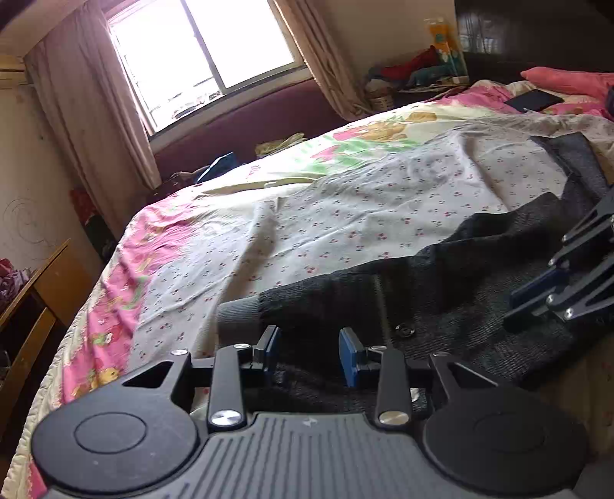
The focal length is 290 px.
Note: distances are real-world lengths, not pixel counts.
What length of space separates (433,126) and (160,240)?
33.96 inches

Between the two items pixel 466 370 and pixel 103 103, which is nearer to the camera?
pixel 466 370

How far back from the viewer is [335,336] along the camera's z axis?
0.228 metres

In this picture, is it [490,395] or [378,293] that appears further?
[378,293]

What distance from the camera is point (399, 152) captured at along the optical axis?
0.635 m

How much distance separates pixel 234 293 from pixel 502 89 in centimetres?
130.9

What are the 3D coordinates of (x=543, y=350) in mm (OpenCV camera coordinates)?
(183, 67, 161)

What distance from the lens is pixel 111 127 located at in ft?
5.327

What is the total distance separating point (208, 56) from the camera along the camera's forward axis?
1834mm

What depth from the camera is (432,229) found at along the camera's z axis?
36.9 cm

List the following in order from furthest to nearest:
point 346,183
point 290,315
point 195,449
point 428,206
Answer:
point 346,183 → point 428,206 → point 290,315 → point 195,449

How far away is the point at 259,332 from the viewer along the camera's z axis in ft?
0.760

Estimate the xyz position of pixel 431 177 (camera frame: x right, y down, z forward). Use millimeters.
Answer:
(229, -163, 484)

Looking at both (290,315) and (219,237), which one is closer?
(290,315)

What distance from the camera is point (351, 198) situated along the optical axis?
522mm

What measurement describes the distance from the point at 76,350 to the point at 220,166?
1.512m

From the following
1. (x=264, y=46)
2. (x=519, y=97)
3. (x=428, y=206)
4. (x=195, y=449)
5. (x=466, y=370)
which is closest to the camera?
(x=195, y=449)

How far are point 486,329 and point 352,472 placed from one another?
222 mm

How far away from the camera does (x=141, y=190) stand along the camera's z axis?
1.857m

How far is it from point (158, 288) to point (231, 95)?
199.9cm

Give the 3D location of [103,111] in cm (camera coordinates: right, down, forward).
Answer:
(-160.6, -120.2, 156.4)

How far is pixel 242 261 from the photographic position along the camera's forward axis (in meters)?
0.411

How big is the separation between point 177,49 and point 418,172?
247.1 cm
